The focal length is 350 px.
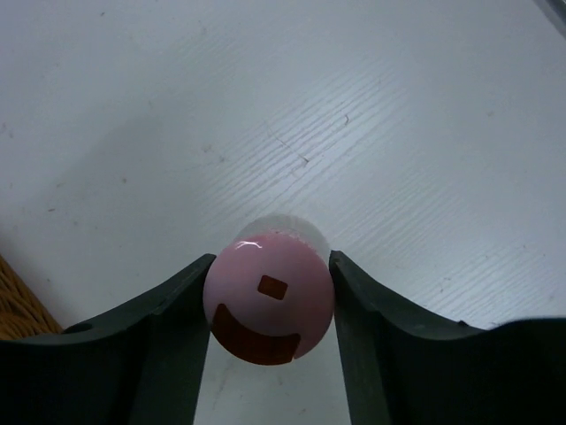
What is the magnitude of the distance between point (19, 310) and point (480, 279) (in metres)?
0.29

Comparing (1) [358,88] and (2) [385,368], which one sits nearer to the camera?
(2) [385,368]

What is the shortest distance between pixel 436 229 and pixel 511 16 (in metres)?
0.15

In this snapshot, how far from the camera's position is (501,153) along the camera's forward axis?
223 mm

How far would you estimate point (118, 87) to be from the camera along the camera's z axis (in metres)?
0.24

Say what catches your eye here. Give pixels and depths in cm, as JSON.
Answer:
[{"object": "pink-lid jar", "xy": [270, 297], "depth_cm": 11.5}]

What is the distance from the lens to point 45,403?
48 millimetres

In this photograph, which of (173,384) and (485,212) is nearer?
(173,384)

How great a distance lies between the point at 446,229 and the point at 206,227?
0.16m

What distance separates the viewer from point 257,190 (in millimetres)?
229

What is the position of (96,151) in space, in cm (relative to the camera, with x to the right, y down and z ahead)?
(-12.8, -4.4, 23.6)

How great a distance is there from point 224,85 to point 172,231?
0.341 ft

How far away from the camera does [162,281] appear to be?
232 mm

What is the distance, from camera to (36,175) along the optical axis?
239 millimetres

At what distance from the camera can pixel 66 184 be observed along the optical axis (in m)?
0.24

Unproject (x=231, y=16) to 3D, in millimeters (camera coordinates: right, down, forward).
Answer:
(-36, -136, 236)

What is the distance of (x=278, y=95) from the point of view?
0.23 meters

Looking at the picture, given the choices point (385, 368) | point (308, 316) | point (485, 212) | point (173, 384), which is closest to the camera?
point (385, 368)
